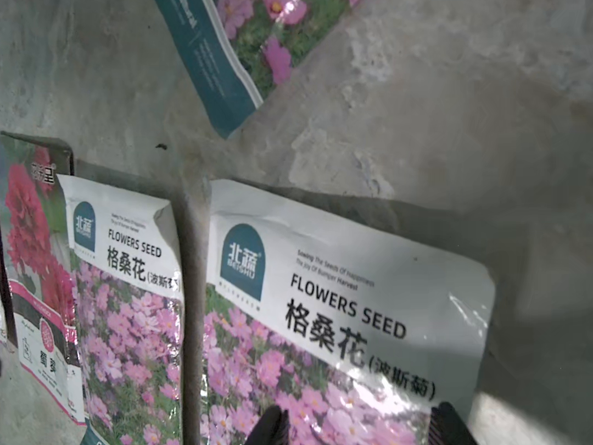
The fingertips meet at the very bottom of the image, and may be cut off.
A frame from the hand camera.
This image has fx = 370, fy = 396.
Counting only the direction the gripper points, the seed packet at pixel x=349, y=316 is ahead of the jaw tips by 2.9 centimetres.
